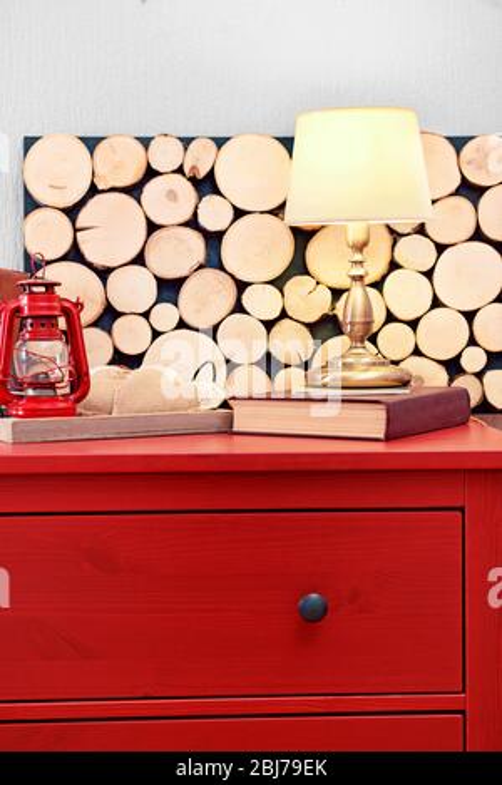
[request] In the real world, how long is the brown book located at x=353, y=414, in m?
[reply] That's around 0.27 m.
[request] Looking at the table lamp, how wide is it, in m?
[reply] 0.18 m or so.
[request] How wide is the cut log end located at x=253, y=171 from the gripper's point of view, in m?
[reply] It measures about 0.11 m.
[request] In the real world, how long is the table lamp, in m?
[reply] My estimate is 0.35 m.
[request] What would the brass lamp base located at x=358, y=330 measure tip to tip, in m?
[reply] Somewhere around 0.21 m.
